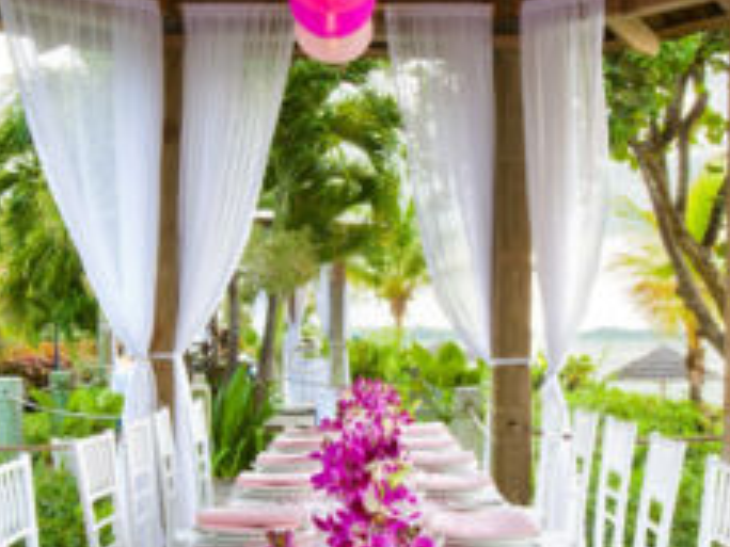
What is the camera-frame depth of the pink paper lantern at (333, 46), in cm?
436.3
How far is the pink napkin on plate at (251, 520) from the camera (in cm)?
295.5
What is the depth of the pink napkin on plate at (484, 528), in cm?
305.0
